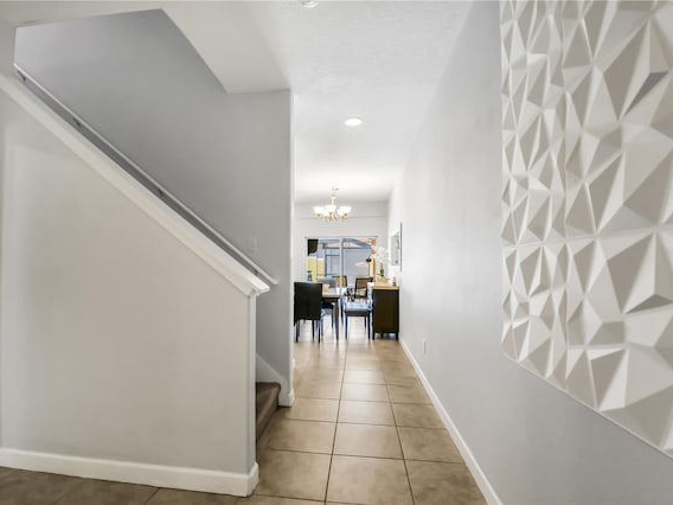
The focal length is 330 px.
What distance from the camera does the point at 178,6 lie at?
180 cm

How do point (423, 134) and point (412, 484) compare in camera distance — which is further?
point (423, 134)

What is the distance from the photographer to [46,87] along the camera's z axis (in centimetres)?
311

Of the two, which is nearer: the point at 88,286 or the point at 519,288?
the point at 519,288

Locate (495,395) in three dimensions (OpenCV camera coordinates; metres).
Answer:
(0.75, 0.67, 1.58)

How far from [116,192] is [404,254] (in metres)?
3.56

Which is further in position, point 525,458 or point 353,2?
point 353,2

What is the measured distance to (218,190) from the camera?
2.88 meters

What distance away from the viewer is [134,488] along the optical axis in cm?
171

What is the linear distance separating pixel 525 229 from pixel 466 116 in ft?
3.72

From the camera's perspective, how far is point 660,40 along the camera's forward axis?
64cm

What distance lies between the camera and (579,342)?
0.86 meters

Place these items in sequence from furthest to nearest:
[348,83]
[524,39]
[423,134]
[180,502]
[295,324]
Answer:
[295,324]
[423,134]
[348,83]
[180,502]
[524,39]

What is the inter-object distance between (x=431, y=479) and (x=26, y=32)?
494 centimetres

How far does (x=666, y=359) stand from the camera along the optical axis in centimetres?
63

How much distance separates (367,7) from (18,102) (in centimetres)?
206

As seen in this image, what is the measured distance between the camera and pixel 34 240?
1.84m

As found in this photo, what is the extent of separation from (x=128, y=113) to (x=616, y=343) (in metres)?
3.74

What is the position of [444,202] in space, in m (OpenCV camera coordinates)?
(0.80, -0.38, 2.49)

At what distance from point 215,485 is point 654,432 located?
185 cm

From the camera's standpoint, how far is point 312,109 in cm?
319

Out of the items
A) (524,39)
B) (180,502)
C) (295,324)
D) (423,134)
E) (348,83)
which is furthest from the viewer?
(295,324)

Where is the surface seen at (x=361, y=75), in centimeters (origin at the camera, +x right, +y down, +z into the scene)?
(19, -138, 258)
